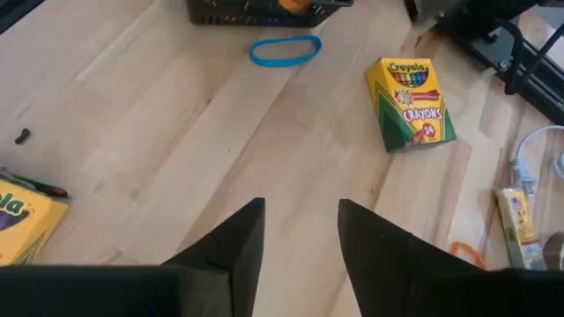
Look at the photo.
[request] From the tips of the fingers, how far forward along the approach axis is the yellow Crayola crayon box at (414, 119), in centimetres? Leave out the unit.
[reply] 18.9
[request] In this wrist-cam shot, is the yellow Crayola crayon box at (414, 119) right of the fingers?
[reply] Yes.
